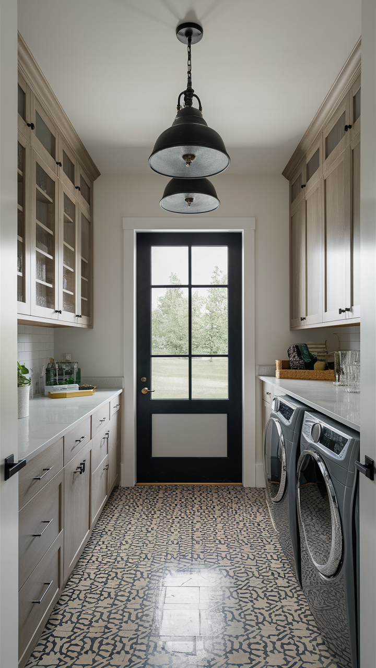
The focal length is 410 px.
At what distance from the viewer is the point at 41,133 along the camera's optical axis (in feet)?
7.47

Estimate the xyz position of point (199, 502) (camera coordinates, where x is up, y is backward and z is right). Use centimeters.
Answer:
(-130, -316, 9)

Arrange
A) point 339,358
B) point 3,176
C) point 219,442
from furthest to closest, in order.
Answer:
point 219,442
point 339,358
point 3,176

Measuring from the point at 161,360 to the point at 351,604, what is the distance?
2514mm

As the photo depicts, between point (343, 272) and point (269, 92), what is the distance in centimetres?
114

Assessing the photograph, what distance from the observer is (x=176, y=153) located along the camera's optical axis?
5.47ft

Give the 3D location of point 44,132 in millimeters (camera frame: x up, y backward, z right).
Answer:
(1152, -2328, -818)

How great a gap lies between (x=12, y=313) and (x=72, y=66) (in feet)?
5.41

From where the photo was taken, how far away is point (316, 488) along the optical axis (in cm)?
166

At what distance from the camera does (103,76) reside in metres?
2.21

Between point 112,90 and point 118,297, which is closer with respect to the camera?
point 112,90

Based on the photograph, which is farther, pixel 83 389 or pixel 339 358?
pixel 83 389

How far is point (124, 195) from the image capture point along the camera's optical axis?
11.5ft

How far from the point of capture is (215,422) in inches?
142

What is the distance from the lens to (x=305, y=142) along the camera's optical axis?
2875 millimetres

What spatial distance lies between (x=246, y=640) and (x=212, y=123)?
2.86m

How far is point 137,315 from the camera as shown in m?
3.61

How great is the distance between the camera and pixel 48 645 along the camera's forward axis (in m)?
1.66

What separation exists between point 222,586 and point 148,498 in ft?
4.13

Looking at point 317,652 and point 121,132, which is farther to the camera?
point 121,132

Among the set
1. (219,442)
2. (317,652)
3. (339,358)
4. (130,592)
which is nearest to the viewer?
(317,652)

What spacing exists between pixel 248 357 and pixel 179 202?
5.48 feet

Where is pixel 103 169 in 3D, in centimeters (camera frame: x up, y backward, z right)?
(139, -344, -71)
